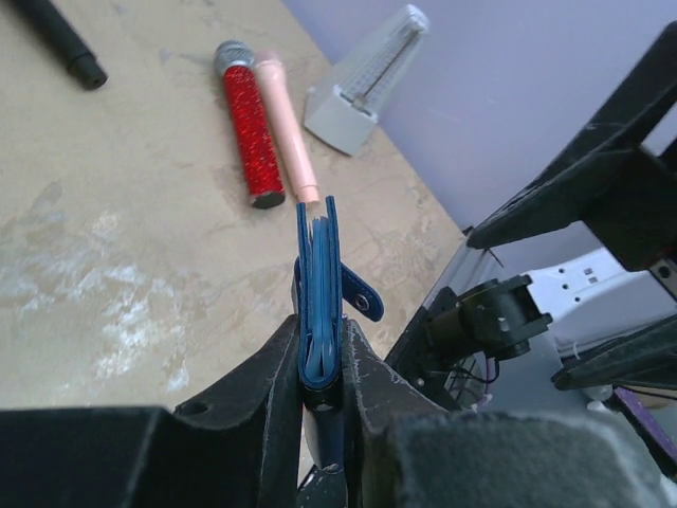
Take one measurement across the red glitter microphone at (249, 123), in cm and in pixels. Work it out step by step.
Actual span ≈ 3.7 cm
Edge pixels: (234, 127), (265, 120)
Span in the image = sqrt((265 - 234)^2 + (127 - 120)^2) = 32 px
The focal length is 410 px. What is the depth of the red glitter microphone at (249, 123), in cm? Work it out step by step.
Depth = focal length * actual span / span in the image = 410 * 3.7 / 32 = 47.4 cm
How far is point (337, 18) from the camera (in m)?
0.715
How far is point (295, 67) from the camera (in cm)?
66.0
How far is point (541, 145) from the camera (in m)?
0.654
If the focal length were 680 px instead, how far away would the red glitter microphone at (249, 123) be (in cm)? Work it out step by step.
Depth = focal length * actual span / span in the image = 680 * 3.7 / 32 = 78.6 cm
